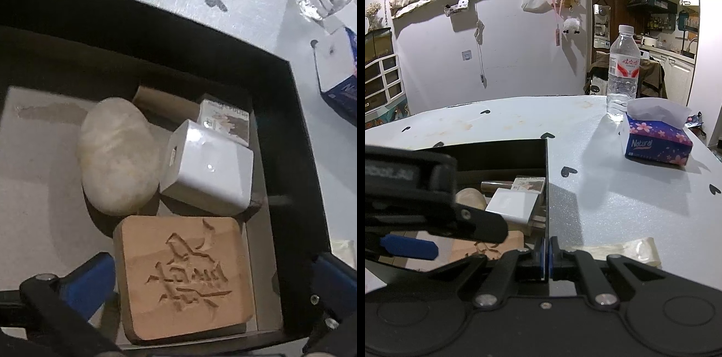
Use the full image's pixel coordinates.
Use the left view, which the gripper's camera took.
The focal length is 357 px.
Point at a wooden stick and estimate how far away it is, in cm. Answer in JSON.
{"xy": [159, 102], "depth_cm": 22.0}
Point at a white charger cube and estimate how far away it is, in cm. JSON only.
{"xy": [209, 173], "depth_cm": 20.5}
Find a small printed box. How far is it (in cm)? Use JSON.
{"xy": [226, 119], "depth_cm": 24.0}
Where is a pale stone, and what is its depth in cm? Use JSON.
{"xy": [117, 161], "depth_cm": 17.4}
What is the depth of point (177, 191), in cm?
20.3
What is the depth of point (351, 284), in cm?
11.1
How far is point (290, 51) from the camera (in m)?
0.374
